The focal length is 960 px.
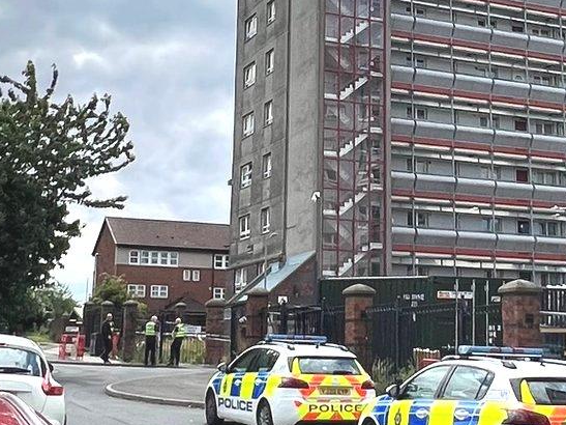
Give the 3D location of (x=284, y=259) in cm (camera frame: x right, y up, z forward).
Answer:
(6, -224, 4579)

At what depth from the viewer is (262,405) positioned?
14.4 m

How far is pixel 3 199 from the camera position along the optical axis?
87.3 feet

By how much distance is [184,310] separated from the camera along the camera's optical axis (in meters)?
63.9

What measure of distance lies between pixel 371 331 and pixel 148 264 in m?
55.2

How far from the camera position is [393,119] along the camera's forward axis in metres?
45.7

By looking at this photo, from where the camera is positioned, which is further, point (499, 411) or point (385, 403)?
point (385, 403)

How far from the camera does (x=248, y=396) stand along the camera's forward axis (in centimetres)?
1488

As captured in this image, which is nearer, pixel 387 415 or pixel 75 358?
pixel 387 415

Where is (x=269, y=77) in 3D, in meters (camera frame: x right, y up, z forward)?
(-0.69, 7.03, 49.93)

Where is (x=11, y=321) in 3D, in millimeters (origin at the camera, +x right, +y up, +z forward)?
(-7895, -3189, 28815)

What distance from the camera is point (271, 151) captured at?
4882 cm

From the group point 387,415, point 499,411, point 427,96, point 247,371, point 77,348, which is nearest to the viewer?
point 499,411

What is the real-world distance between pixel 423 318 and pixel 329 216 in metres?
23.8

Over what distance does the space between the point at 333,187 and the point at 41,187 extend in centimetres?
1907

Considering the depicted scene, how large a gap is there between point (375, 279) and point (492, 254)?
43.5 ft

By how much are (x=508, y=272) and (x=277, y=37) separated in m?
16.8

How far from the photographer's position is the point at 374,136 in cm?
4534

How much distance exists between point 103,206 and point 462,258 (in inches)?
886

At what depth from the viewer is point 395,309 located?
69.9 ft

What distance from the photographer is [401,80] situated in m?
46.4

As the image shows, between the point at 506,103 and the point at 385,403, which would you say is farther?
the point at 506,103

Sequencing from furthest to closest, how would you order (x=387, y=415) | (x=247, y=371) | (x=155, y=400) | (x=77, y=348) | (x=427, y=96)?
(x=427, y=96) → (x=77, y=348) → (x=155, y=400) → (x=247, y=371) → (x=387, y=415)
